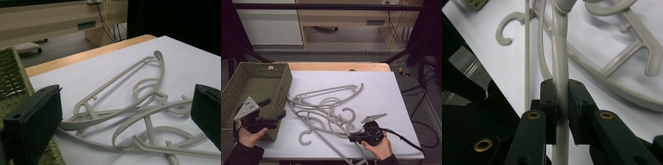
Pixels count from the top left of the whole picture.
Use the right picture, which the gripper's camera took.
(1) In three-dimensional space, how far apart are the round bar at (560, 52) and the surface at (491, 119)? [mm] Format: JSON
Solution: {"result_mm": 214}
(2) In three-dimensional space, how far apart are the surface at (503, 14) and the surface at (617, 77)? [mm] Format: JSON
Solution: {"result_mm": 241}
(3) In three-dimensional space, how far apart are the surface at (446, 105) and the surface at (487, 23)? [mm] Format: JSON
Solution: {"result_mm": 189}
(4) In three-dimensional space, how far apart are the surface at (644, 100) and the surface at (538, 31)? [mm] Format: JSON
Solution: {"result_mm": 160}
